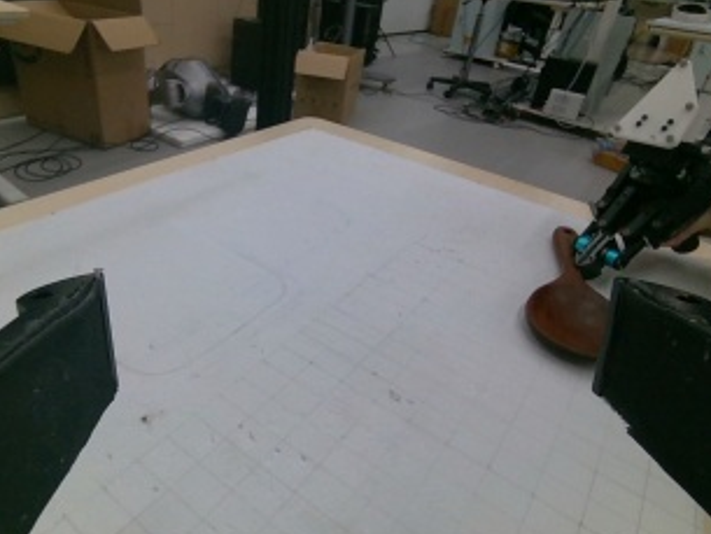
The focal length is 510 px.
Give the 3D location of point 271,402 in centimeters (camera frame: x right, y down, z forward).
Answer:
(-5.0, 7.9, 29.2)

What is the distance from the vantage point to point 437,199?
1.897 feet

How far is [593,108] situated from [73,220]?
358.1 centimetres

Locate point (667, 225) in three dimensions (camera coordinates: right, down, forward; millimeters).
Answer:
(260, -35, 451)

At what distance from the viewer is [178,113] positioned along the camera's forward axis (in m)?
2.378

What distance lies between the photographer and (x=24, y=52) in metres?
1.933

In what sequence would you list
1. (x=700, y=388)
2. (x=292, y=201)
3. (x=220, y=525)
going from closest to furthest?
(x=700, y=388) < (x=220, y=525) < (x=292, y=201)

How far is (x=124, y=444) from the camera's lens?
251 mm

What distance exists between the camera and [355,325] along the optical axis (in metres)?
0.365

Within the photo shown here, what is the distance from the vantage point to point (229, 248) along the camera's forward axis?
42.6 cm

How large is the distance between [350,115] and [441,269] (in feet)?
8.263

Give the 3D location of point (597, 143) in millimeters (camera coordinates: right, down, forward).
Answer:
(1399, -720, 3095)

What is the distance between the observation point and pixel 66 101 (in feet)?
6.463

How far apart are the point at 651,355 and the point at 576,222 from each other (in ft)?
1.769

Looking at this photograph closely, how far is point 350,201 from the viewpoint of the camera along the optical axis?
1.772 feet

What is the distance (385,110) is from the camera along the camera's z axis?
3.168 m

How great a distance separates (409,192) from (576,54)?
134.74 inches

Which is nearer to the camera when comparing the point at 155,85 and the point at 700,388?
the point at 700,388

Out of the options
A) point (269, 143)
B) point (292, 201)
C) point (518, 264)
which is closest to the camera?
point (518, 264)

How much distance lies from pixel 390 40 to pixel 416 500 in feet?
16.174

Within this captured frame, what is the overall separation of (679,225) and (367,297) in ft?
0.902

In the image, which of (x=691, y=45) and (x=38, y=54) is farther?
(x=691, y=45)

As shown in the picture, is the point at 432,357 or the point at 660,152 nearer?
the point at 432,357
